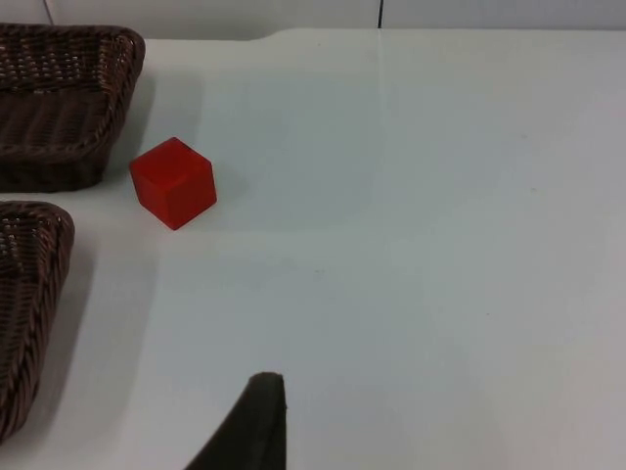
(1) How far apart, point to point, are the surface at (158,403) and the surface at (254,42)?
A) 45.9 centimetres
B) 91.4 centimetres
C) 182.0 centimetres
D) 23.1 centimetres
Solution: A
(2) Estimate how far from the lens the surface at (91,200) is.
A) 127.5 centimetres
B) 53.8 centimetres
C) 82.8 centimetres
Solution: B
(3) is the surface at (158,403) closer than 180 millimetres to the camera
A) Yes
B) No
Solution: B
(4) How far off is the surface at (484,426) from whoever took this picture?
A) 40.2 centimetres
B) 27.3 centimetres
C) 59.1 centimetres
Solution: A
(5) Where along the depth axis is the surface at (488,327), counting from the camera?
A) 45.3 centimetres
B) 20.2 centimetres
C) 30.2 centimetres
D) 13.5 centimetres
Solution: A
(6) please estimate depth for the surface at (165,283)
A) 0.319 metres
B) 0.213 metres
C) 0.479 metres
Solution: C
